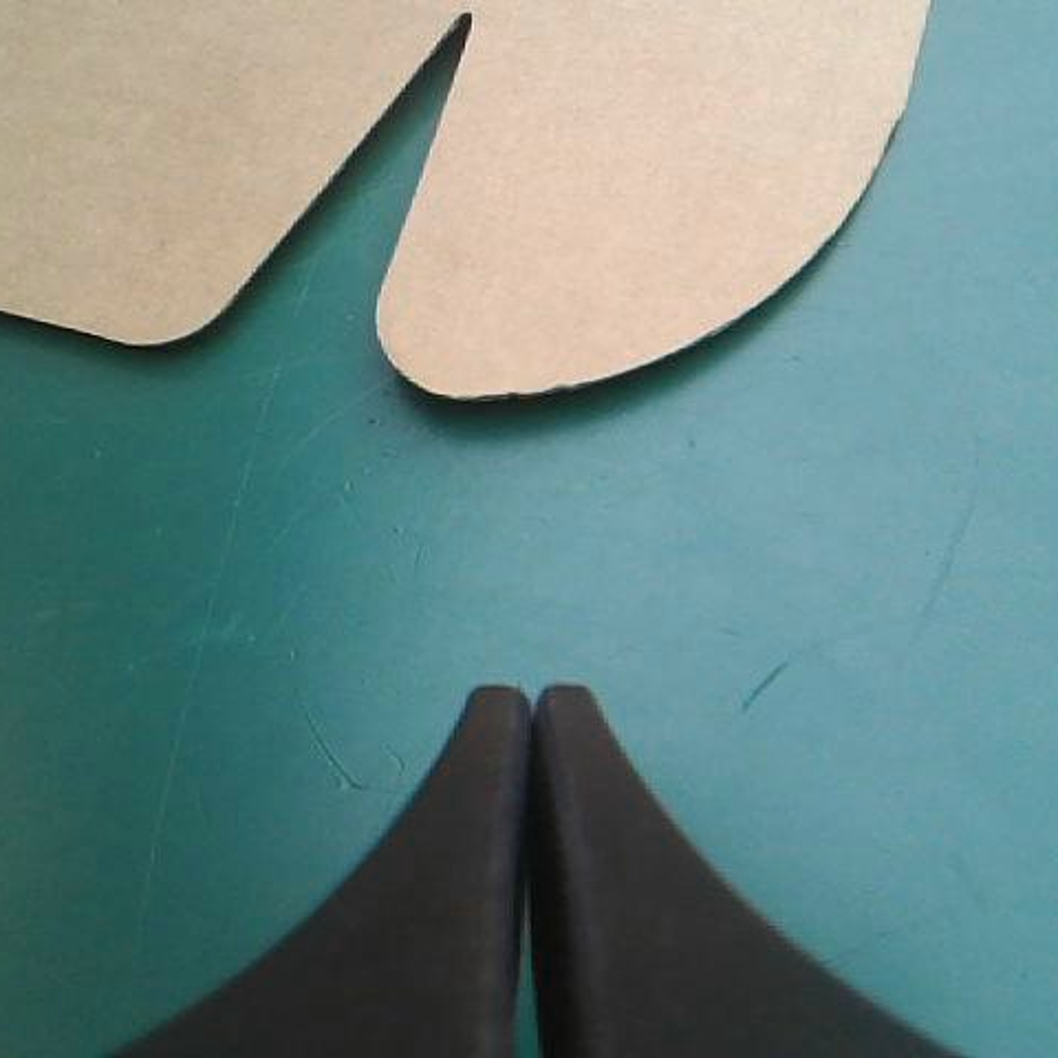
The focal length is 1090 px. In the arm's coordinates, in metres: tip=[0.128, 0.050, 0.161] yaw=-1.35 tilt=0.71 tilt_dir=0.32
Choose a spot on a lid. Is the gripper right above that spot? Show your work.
Lid: at (655, 197)
Going straight down, the gripper lands at: (560, 805)
Gap right in the picture: about 0.020 m
Gap up in the picture: about 0.126 m
Picture right, in the arm's axes = (cos(yaw), sin(yaw)) = (cos(-1.35), sin(-1.35)) = (0.219, -0.976)
Picture up, in the arm's axes = (-sin(yaw), cos(yaw)) = (0.976, 0.219)
Move = gap right * picture right + gap up * picture up = 0.020 * (0.219, -0.976) + 0.126 * (0.976, 0.219) = (0.127, 0.008) m
New position = tip + move = (0.128, 0.050) + (0.127, 0.008) = (0.255, 0.058) m
Distance to move = sqrt(0.127^2 + 0.008^2) = 0.127 m
Lined up (within 0.02 m)? 0.127 >= 0.02, so no
